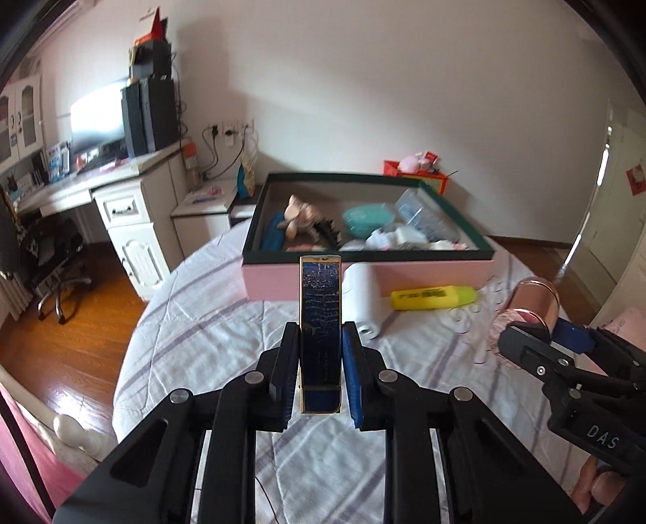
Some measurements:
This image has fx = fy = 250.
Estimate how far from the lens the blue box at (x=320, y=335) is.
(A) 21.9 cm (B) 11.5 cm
B
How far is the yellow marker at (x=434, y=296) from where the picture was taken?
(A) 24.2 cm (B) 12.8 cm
A
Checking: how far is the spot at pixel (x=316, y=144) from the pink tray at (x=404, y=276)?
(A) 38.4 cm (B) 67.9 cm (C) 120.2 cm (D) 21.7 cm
C
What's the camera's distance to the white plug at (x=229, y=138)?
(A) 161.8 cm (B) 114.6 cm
B
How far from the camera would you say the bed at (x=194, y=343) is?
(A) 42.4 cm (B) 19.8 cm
B
